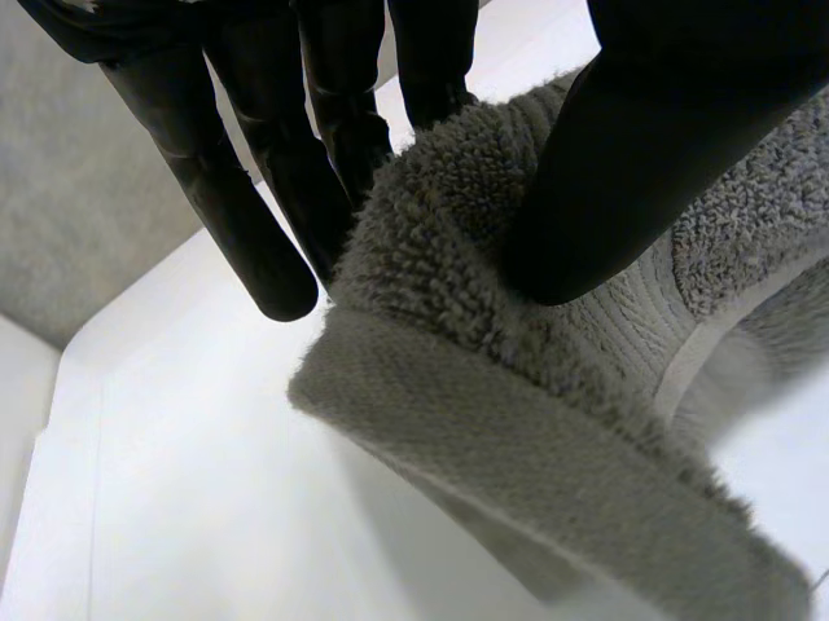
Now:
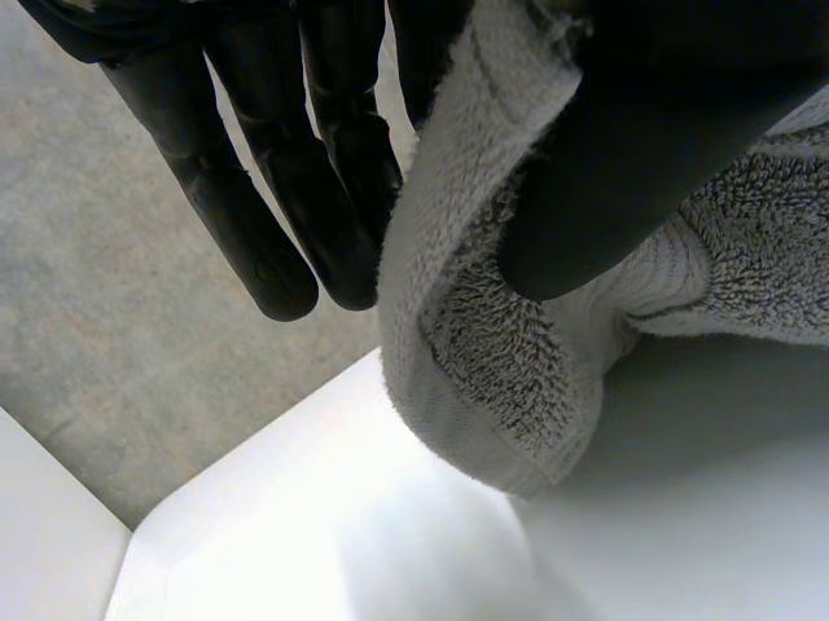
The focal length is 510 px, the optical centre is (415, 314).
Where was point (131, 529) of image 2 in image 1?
[60, 349]
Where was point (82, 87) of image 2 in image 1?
out of view
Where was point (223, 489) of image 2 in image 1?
[147, 304]
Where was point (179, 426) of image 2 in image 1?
[88, 245]
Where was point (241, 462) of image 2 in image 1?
[163, 278]
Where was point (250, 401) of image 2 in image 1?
[164, 216]
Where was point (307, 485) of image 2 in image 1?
[231, 291]
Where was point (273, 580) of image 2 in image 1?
[204, 375]
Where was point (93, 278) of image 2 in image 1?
out of view
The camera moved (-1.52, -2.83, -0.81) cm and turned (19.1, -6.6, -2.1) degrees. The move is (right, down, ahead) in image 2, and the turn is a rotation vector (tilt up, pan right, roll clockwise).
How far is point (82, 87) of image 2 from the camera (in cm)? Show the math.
Same point in image 1: out of view, so can't triangulate
Depth ≈ 49.6 cm
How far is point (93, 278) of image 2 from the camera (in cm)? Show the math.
Same point in image 1: out of view, so can't triangulate
Depth ≈ 53.2 cm
